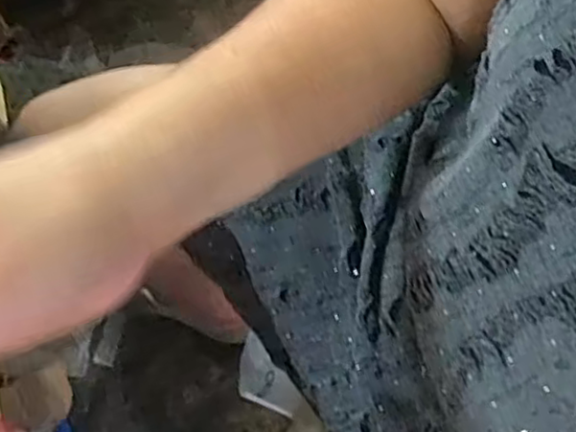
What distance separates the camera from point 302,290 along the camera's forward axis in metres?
0.471

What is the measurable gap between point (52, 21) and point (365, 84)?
41.85 inches

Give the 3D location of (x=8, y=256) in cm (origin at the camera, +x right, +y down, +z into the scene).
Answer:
(-6.6, 0.9, 16.9)

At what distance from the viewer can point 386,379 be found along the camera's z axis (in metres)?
0.377

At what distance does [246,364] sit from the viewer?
0.925m

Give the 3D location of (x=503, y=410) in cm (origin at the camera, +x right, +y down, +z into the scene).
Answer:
(8.6, 7.6, 26.3)

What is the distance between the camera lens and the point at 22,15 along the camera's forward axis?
117.3 cm

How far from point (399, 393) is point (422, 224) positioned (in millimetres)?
112

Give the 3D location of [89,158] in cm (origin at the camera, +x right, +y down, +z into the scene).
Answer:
(-5.6, -1.7, 19.5)

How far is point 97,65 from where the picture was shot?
117.4cm

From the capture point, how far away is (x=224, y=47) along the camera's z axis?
0.254 m

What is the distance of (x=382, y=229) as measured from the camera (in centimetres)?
40.4

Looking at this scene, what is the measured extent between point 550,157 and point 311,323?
0.285m

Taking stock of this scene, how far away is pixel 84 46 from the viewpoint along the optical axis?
1.172 metres

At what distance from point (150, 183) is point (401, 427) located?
227mm

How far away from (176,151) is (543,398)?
0.535ft

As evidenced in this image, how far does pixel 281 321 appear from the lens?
480 millimetres

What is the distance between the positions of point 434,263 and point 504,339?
49 millimetres
